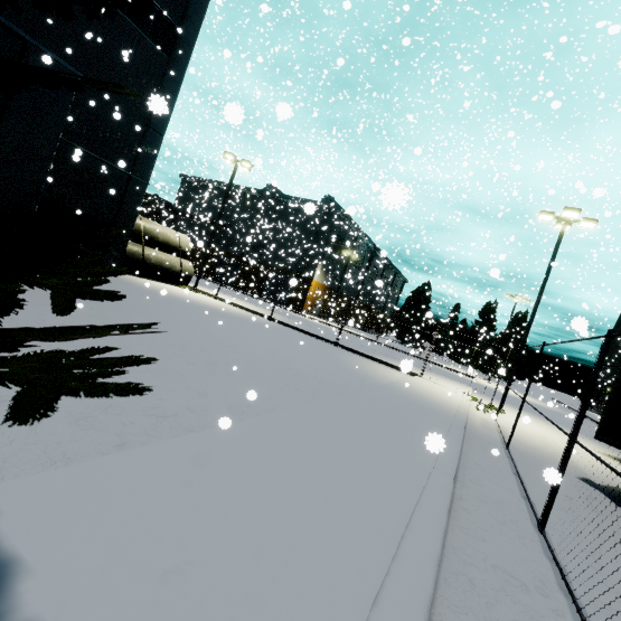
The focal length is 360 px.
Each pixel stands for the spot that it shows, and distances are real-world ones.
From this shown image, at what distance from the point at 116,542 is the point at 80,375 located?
2.22 m

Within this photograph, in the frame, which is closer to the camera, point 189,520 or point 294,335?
point 189,520

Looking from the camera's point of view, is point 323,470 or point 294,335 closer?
point 323,470

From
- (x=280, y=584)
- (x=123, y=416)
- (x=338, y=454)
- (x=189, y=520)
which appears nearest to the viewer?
(x=280, y=584)

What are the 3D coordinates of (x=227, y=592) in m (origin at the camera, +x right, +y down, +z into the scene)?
(-0.52, 1.79, 2.29)

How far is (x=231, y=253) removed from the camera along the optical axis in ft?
188

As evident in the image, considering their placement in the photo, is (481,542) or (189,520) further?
(481,542)

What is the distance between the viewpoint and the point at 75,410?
4204mm

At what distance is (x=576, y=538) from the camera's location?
527 centimetres

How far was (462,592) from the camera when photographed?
10.6 feet

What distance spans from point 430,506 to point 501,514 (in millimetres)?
1827

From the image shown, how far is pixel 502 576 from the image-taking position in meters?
3.70

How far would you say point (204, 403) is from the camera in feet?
18.7

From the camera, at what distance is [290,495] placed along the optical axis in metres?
3.63

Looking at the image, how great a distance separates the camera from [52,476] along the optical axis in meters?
2.80

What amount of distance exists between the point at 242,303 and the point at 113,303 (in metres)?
17.0

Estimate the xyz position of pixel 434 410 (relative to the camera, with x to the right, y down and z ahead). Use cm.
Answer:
(385, 309, 1099)

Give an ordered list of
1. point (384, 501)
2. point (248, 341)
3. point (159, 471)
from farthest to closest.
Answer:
1. point (248, 341)
2. point (384, 501)
3. point (159, 471)

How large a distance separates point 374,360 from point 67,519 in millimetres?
18684

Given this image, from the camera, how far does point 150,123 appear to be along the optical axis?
58.0ft

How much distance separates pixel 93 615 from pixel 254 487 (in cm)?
174

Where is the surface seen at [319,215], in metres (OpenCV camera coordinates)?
(1.25, -12.96, 48.94)

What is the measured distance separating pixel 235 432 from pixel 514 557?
364 centimetres
